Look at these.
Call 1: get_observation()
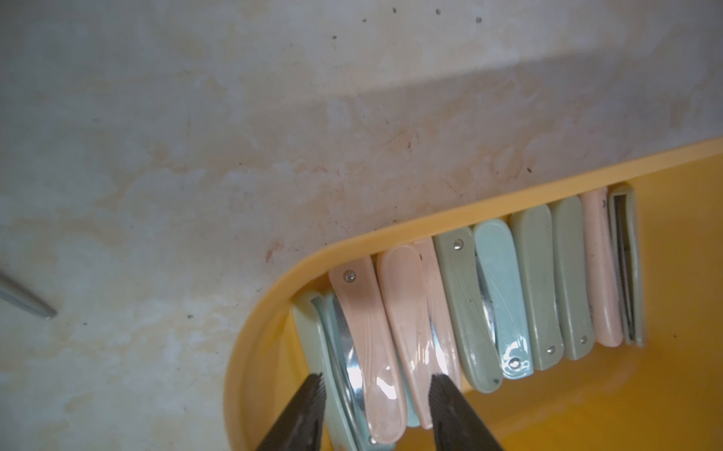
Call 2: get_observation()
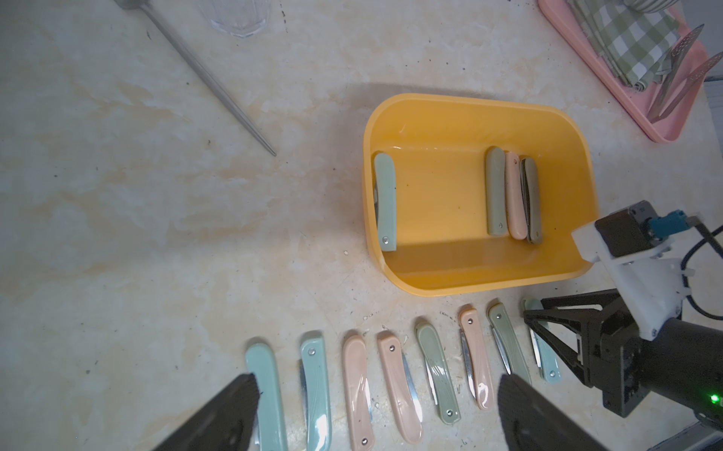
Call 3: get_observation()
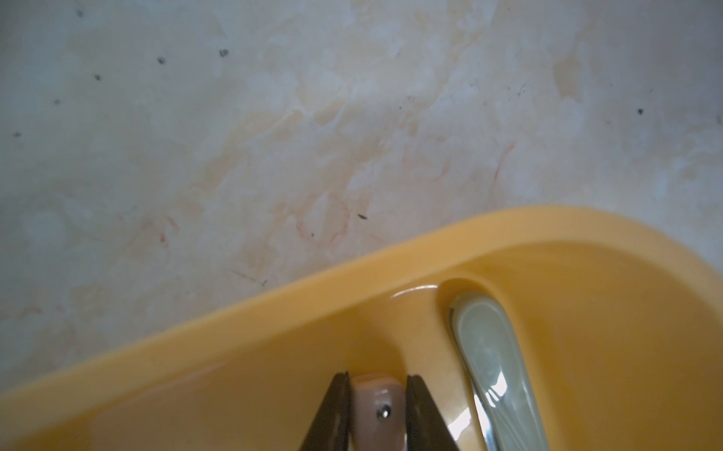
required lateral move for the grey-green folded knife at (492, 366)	Right
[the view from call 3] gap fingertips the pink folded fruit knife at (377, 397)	2 centimetres
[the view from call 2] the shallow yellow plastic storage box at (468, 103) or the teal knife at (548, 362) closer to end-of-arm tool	The shallow yellow plastic storage box
